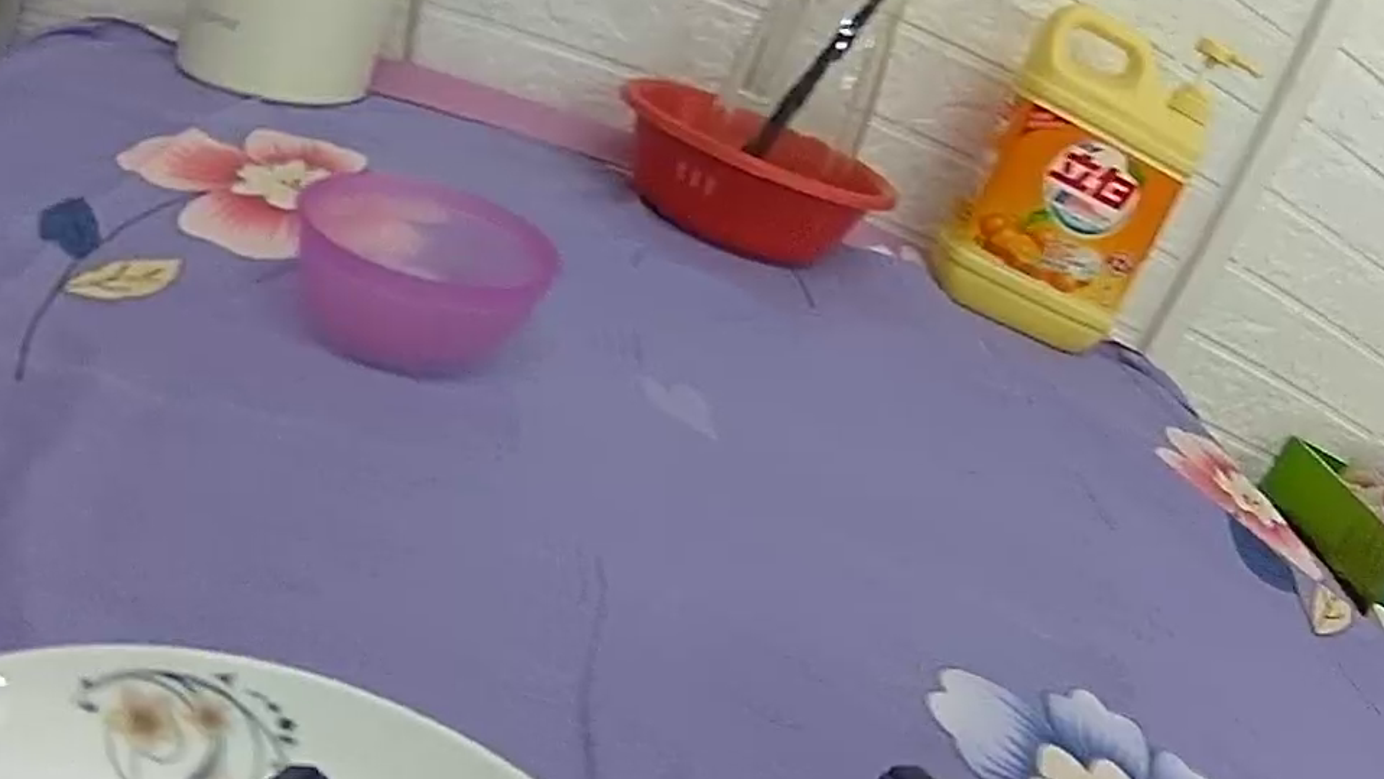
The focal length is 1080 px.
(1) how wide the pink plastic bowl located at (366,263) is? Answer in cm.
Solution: 8 centimeters
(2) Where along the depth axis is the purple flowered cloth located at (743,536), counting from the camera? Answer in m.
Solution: 0.37 meters
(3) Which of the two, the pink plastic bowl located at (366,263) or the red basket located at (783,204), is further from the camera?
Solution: the red basket
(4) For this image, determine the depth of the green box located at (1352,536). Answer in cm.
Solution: 83 centimeters
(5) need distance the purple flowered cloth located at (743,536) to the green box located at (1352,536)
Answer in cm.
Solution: 77 centimeters
